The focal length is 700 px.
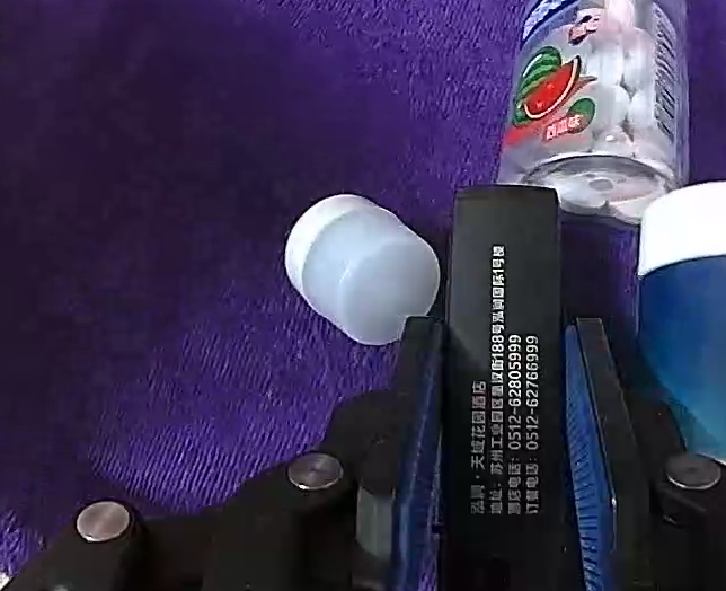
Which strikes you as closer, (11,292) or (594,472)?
(594,472)

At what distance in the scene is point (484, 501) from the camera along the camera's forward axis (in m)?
0.112

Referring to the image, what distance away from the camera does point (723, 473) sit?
0.077m

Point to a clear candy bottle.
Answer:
[601,60]

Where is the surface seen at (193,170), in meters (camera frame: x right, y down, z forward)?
(-0.040, -0.028, 0.158)

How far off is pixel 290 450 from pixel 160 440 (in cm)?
2.8

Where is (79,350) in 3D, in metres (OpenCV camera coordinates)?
(-0.065, 0.014, 0.149)

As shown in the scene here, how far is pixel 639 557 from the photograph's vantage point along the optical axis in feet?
0.234

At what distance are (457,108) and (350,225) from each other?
0.048m

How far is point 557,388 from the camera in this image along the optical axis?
0.373 feet

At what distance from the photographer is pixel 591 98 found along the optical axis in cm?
11.5

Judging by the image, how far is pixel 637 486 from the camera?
79 millimetres

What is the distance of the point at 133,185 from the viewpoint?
159 mm

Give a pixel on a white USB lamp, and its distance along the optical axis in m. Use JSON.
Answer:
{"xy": [362, 266], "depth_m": 0.124}

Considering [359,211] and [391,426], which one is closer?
[391,426]

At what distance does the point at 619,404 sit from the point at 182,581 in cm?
6.3

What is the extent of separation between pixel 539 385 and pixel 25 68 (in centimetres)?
16.0

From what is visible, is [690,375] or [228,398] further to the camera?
[228,398]

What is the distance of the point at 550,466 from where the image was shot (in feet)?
0.364
